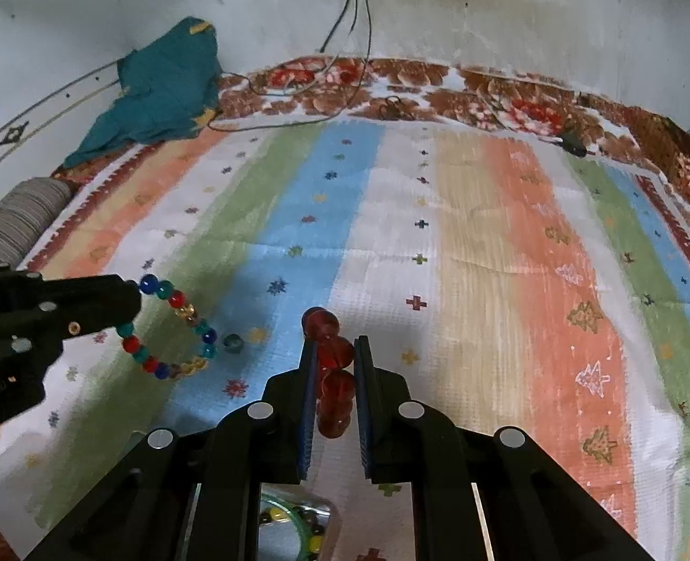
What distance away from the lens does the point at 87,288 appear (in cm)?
9.9

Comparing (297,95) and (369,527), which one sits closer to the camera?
(369,527)

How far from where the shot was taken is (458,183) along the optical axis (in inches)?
17.89

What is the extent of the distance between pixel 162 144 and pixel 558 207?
836 millimetres

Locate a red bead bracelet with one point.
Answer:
[332, 375]

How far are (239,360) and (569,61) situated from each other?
3.525 feet

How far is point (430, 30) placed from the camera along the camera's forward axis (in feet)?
2.258

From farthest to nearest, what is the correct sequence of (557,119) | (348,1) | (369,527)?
1. (348,1)
2. (557,119)
3. (369,527)

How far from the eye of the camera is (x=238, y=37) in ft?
2.610

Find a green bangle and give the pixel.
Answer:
(297, 535)

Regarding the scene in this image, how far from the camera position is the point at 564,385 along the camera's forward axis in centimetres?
23.5

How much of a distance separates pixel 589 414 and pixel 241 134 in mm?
745

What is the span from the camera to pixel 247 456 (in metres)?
0.062

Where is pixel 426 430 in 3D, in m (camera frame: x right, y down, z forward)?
(0.020, 0.037, 0.072)

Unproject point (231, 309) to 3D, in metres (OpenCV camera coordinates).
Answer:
(-0.116, 0.030, 0.320)

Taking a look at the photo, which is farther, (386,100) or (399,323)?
(386,100)

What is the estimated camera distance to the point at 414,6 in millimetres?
643

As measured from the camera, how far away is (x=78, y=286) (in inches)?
3.86

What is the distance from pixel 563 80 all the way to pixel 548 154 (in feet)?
1.420
